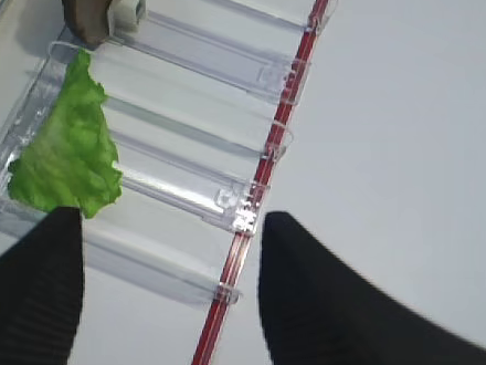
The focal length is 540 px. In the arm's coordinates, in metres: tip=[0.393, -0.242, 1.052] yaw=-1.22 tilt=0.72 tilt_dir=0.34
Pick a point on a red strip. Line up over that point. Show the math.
Red strip: at (264, 177)
Where the gripper would land: (170, 291)
Gap right in the image: about 0.067 m
Gap up in the image: about 0.080 m
Image right, in the arm's axes = (cos(yaw), sin(yaw)) = (cos(-1.22), sin(-1.22)) = (0.344, -0.939)
Image up, in the arm's axes = (-sin(yaw), cos(yaw)) = (0.939, 0.344)
Move = gap right * image right + gap up * image up = 0.067 * (0.344, -0.939) + 0.080 * (0.939, 0.344) = (0.098, -0.035) m
Target = tip + move = (0.393, -0.242) + (0.098, -0.035) = (0.491, -0.277) m
Length of the move = sqrt(0.098^2 + (-0.035)^2) = 0.104 m
Lined up before moving (within 0.02 m)? 0.104 >= 0.02, so no
